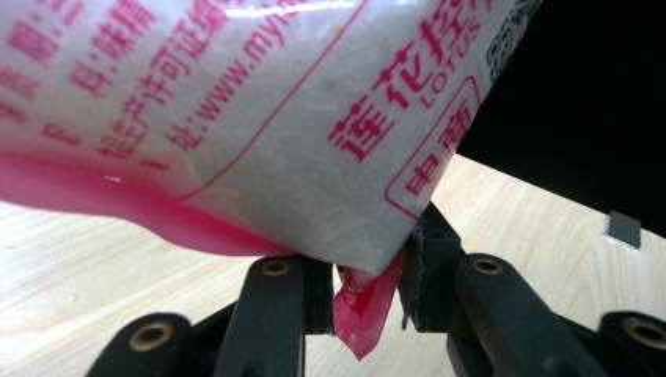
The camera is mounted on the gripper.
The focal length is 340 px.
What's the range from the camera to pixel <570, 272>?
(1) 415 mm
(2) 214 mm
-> 2
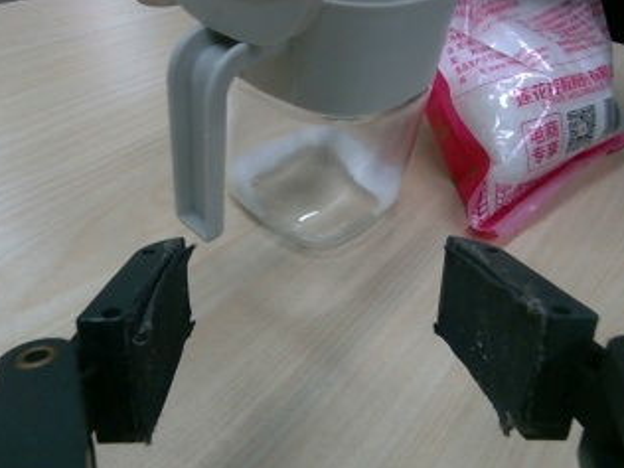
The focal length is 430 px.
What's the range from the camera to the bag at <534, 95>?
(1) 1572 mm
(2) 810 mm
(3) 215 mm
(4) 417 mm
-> 3
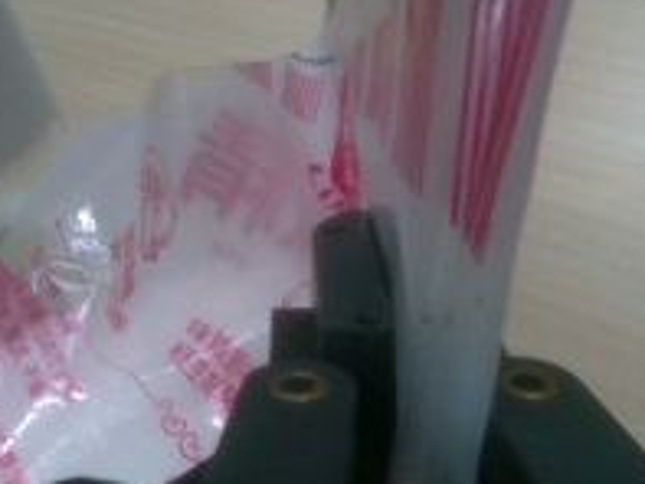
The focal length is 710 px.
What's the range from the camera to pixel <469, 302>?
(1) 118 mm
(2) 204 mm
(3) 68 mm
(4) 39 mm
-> 3
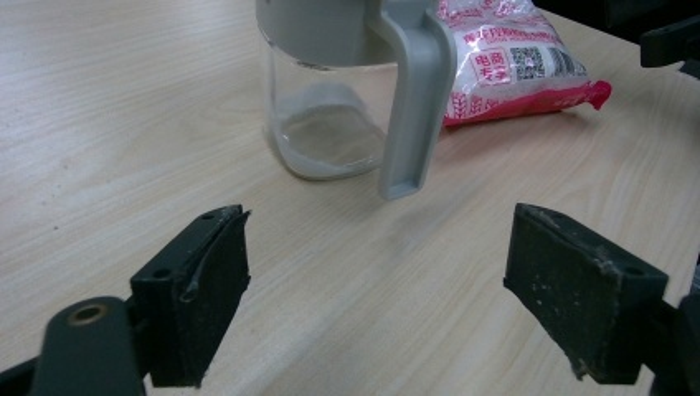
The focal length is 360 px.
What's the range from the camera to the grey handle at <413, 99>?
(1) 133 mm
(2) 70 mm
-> 1
